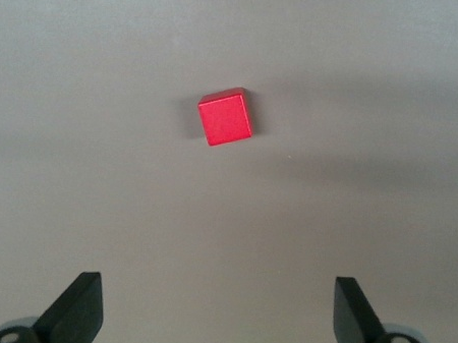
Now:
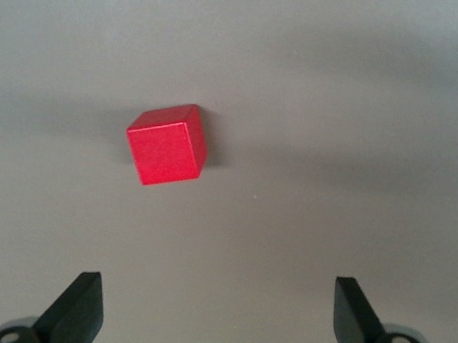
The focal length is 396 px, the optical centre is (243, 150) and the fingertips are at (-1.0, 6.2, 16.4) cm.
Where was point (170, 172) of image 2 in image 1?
[230, 134]
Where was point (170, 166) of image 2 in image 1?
[230, 129]
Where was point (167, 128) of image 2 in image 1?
[228, 100]
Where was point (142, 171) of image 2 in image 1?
[209, 134]
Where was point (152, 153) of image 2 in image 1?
[217, 120]
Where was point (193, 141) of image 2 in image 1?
[246, 111]
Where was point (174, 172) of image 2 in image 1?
[233, 133]
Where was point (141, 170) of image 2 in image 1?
[209, 133]
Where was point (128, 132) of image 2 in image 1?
[199, 106]
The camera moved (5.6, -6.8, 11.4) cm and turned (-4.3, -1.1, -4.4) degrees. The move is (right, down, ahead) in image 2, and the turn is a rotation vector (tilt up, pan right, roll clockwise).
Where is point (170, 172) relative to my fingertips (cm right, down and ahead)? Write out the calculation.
Match in image 1: (230, 134)
Lens distortion: small
Corrected for the turn = (230, 134) rotated by (4.3, 1.1, 4.4) degrees = (240, 103)
Disparity in x = 240 - 170 = 70 px
Pixels from centre = 240 - 243 = -3 px
Depth = (focal length * move right - pixels from centre * move ahead) / disparity = (396 * 5.6 - (-3) * 11.4) / 70 = (2217.6 - (-34.2)) / 70 = 2251.8 / 70 = 32.2 cm
Right of the camera = (x - centre x) * depth / focal length = (170 - 243) * 32.2 / 396 = -5.9 cm
Down from the camera = (y - centre y) * depth / focal length = (172 - 150) * 32.2 / 396 = 1.8 cm
From the fingertips = (right, down, depth) - fingertips = (-5.9, 1.8, 32.2) - (-1.0, 6.2, 16.4) = (-4.9, -4.4, 15.8) cm
Would closing now pinch that exact spot? no
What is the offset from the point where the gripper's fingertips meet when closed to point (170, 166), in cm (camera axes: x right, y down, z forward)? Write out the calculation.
Match in image 1: (230, 129)
Lens distortion: small
Corrected for the turn = (230, 129) rotated by (4.3, 1.1, 4.4) degrees = (240, 98)
Disparity in x = 240 - 170 = 70 px
Pixels from centre = 240 - 243 = -3 px
Depth = (focal length * move right - pixels from centre * move ahead) / disparity = (396 * 5.6 - (-3) * 11.4) / 70 = (2217.6 - (-34.2)) / 70 = 2251.8 / 70 = 32.2 cm
Right of the camera = (x - centre x) * depth / focal length = (170 - 243) * 32.2 / 396 = -5.9 cm
Down from the camera = (y - centre y) * depth / focal length = (166 - 150) * 32.2 / 396 = 1.3 cm
From the fingertips = (right, down, depth) - fingertips = (-5.9, 1.3, 32.2) - (-1.0, 6.2, 16.4) = (-4.9, -4.9, 15.8) cm
Would closing now pinch that exact spot? no
